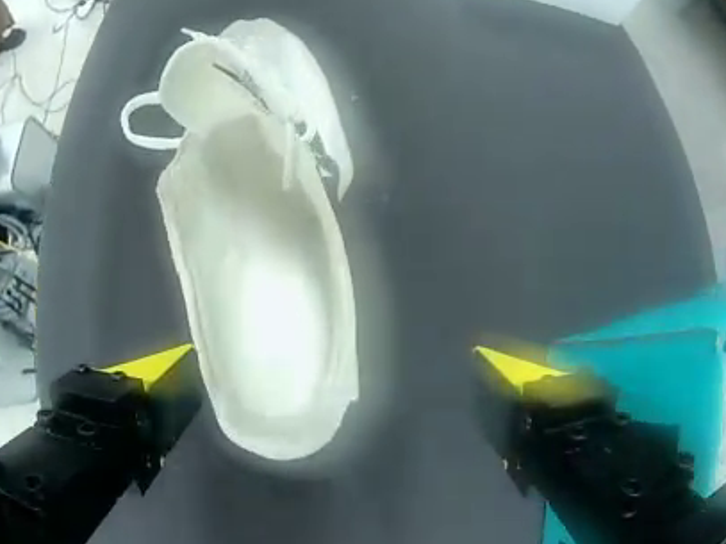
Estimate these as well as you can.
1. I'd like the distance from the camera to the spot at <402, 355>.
10.0 in
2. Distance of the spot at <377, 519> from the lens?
9.0 in
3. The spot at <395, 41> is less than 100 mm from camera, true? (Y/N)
N
